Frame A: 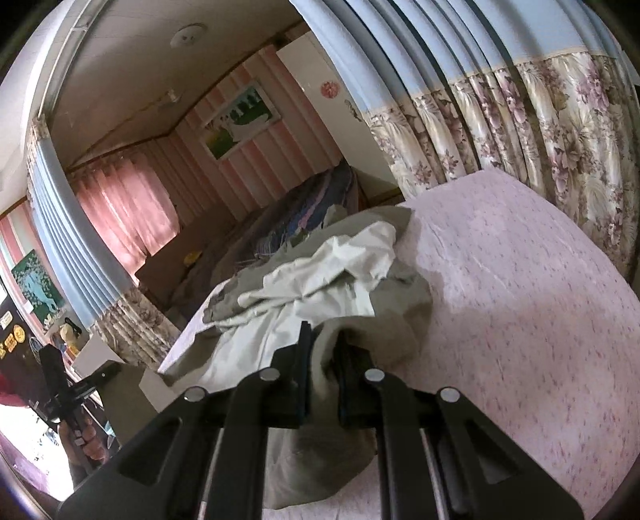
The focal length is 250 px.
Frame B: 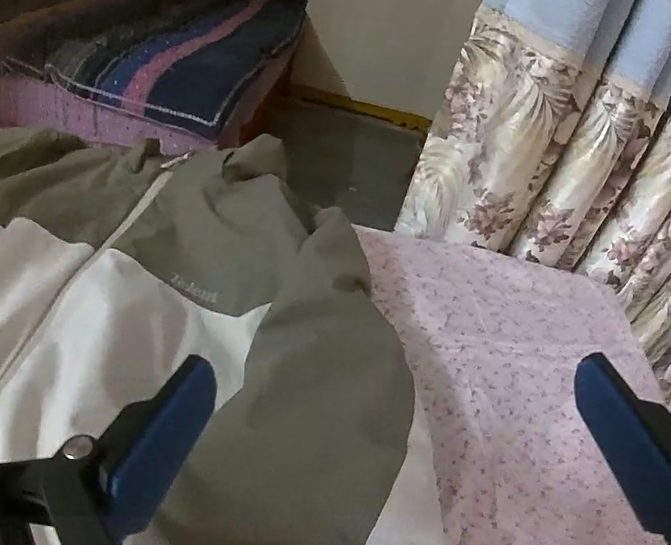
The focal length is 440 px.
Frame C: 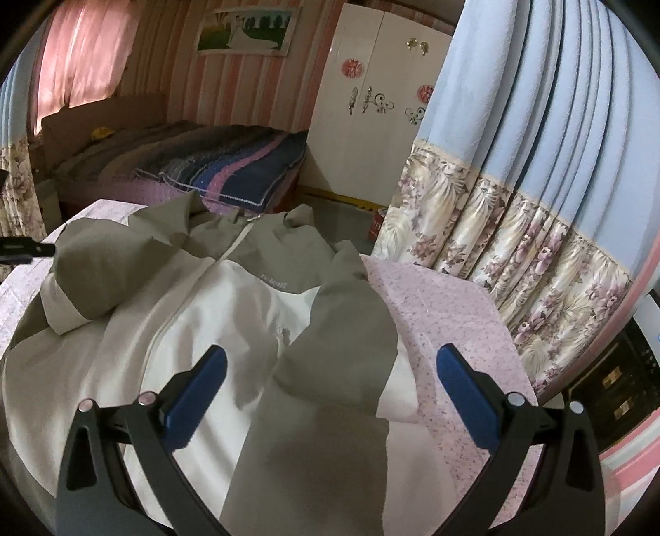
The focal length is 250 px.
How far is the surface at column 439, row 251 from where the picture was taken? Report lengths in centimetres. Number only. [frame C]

50.8

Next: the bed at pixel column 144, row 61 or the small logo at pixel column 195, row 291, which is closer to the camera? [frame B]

small logo

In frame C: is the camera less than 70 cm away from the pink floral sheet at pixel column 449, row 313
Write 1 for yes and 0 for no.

1

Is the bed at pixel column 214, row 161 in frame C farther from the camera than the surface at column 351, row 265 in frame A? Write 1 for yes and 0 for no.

1

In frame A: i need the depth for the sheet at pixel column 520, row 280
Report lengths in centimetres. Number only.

22.0

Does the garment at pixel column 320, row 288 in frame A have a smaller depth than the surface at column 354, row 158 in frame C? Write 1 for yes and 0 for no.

1

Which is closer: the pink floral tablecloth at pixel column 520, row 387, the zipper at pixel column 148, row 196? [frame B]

pink floral tablecloth

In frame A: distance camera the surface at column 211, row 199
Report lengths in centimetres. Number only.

368.5

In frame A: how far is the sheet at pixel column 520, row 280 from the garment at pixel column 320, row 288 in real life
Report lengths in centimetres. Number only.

28.9

